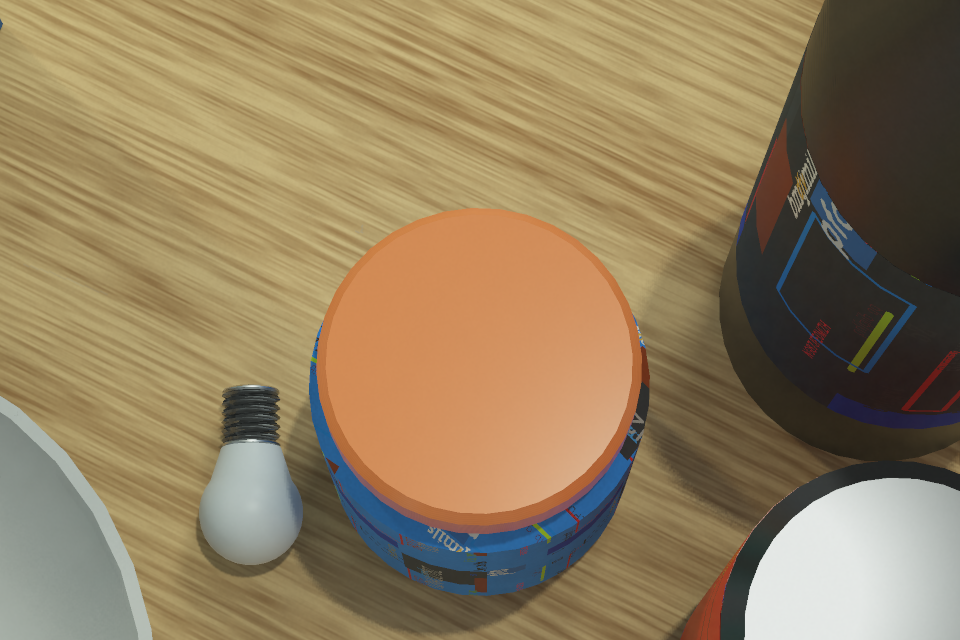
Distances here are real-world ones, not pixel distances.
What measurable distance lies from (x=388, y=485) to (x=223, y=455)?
0.298ft

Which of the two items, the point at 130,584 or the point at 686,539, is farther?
the point at 686,539

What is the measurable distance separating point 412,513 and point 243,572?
10.0 centimetres

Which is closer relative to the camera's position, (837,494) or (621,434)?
(837,494)

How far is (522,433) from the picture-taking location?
17.92 inches

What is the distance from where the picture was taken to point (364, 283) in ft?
1.518

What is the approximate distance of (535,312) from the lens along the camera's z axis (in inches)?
18.15

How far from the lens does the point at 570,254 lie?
1.522ft

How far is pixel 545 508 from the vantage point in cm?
45.3

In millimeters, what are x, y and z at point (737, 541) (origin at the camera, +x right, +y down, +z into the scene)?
(61, 53, 546)

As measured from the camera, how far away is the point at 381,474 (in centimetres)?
45.3

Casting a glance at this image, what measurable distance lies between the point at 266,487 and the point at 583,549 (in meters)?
0.074

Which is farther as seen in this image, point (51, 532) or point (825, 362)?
point (51, 532)

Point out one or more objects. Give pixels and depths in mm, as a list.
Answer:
- jar (479, 399): 457 mm

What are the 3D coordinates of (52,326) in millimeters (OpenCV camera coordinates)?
(-104, 2, 559)

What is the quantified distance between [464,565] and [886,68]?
168 mm

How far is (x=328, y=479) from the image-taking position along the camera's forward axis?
1.803 feet

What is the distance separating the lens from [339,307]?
1.514 feet
